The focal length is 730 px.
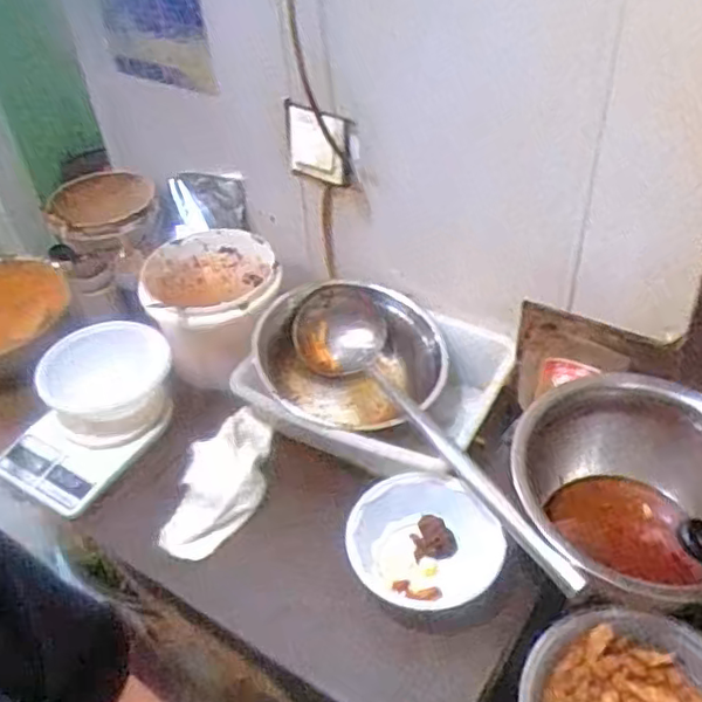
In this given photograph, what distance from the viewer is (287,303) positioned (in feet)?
3.332

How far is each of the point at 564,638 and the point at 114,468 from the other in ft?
1.870

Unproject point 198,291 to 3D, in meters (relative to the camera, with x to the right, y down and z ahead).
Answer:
(-0.240, -0.093, 1.147)

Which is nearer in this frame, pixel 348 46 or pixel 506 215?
pixel 348 46

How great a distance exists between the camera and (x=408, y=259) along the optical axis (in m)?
1.106

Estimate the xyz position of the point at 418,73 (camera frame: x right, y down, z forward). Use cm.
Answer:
(7.8, -32.1, 84.2)

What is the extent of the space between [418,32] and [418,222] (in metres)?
0.323

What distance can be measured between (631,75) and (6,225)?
1.869 metres

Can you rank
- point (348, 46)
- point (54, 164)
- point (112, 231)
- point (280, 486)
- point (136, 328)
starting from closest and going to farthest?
point (348, 46) < point (280, 486) < point (136, 328) < point (112, 231) < point (54, 164)

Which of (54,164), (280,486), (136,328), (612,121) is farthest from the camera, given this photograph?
(54,164)

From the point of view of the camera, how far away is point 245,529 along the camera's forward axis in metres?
0.886

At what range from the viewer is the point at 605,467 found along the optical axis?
85.3 centimetres

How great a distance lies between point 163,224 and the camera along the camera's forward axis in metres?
1.164

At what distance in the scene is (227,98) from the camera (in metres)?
1.081

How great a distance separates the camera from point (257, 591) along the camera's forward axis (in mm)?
818

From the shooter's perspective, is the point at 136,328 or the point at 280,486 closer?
the point at 280,486

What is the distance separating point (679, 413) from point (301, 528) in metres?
0.450

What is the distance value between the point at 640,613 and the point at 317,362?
52.1cm

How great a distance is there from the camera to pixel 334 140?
0.930m

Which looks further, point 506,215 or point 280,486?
point 506,215

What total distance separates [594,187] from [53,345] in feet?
2.472

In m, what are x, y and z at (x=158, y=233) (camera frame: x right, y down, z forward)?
(-0.308, -0.188, 1.166)

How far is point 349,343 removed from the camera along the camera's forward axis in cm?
101.0
